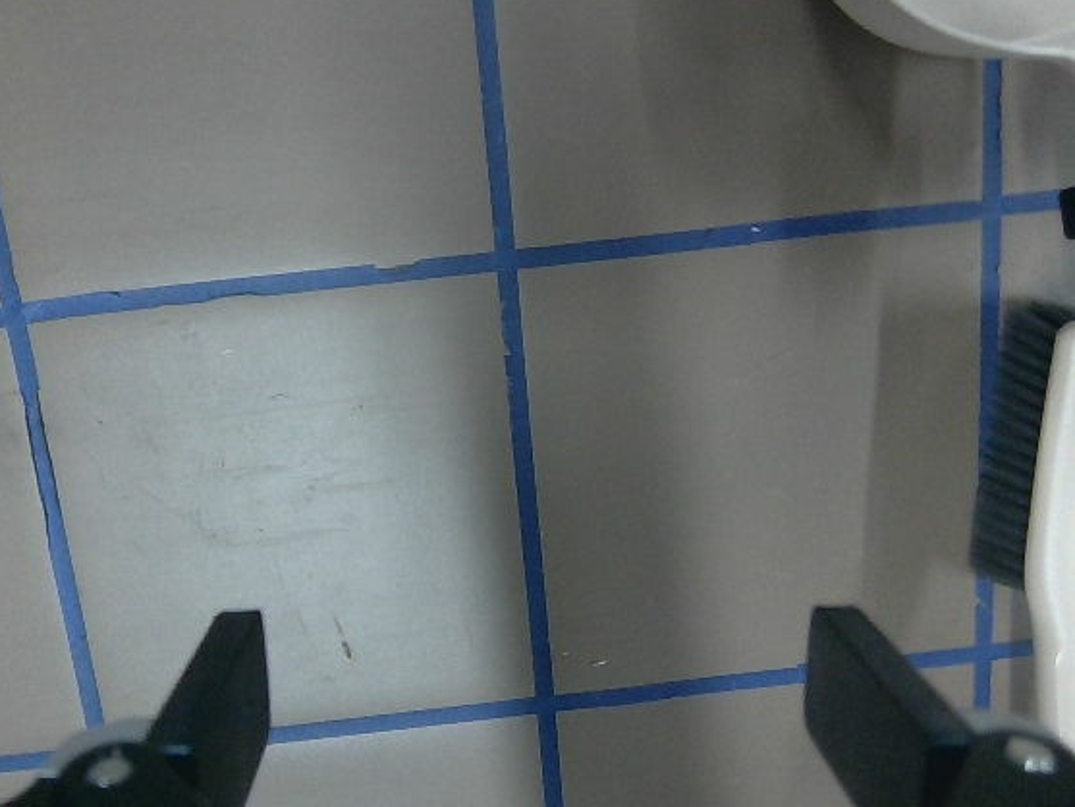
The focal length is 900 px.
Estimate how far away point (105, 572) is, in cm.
46.1
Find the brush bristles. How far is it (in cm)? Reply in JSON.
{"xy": [1006, 445], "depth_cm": 46.4}
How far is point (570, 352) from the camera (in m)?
0.45
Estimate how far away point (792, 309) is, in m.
0.45
